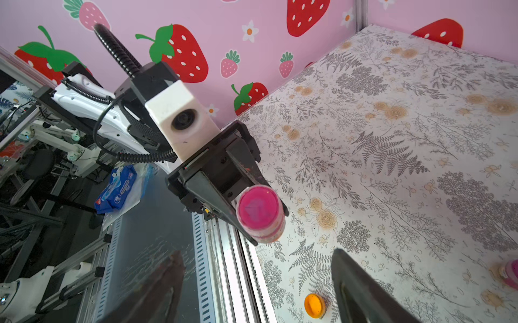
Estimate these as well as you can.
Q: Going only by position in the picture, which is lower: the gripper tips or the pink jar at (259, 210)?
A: the gripper tips
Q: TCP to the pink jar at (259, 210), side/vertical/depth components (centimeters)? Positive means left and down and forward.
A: -0.2, -0.2, 3.5
